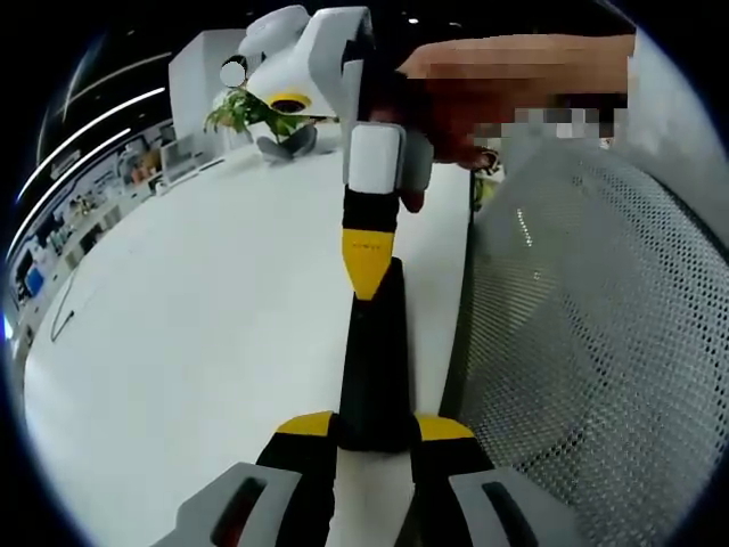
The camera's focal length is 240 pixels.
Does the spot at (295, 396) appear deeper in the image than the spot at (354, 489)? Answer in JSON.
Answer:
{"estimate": true}
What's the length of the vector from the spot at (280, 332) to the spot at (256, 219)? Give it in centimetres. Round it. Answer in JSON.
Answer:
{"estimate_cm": 21}
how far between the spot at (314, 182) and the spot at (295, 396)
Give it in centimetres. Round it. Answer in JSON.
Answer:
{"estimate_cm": 37}
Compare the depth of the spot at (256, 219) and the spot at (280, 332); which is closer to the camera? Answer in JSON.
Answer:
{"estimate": "spot at (280, 332)"}
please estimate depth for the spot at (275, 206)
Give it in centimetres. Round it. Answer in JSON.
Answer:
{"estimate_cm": 32}
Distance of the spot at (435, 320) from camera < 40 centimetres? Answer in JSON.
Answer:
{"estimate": true}
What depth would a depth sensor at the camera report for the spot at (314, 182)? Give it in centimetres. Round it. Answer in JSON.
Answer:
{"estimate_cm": 38}
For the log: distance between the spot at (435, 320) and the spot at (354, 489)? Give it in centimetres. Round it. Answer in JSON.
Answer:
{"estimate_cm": 12}
